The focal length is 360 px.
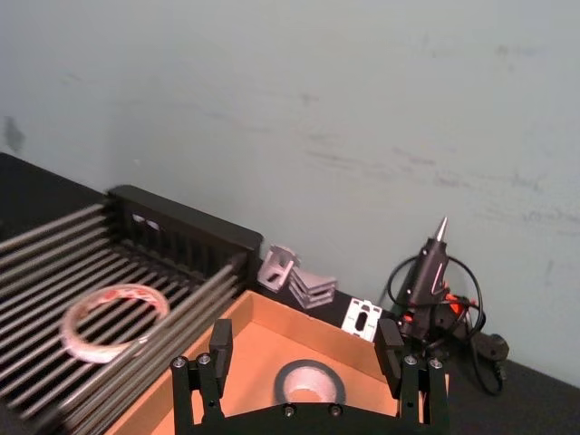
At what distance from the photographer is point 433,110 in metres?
0.332

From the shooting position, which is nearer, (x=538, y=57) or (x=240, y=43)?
(x=538, y=57)

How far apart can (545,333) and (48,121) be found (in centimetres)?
80.8

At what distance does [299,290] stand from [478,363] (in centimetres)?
20.2

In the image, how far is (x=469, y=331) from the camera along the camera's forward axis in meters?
0.336

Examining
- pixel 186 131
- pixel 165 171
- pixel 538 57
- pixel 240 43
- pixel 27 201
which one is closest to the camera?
pixel 538 57

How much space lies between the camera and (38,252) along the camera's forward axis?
374 mm

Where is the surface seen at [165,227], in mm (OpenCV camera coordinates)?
(-143, 5, 402)

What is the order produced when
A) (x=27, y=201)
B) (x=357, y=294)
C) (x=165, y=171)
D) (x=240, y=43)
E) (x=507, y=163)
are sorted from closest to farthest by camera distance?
(x=507, y=163) < (x=240, y=43) < (x=357, y=294) < (x=165, y=171) < (x=27, y=201)

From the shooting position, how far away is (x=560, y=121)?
29.0 centimetres

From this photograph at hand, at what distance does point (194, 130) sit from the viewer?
48.4cm

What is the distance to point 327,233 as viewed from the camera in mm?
438

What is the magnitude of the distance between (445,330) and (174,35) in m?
0.461

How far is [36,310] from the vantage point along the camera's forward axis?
35.3 centimetres

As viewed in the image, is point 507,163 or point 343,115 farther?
point 343,115

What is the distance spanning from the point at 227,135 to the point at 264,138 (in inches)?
2.24

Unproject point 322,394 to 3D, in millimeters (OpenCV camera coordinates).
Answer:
(26, 150, 309)

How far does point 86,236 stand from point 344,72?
1.131 feet

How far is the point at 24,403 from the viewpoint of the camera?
0.903ft

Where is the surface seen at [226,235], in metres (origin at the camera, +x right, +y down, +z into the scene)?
(-0.069, 0.013, 0.371)

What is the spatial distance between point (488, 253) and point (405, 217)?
0.088 m

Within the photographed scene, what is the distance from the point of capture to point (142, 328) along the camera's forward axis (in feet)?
1.158

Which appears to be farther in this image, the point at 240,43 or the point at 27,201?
the point at 27,201
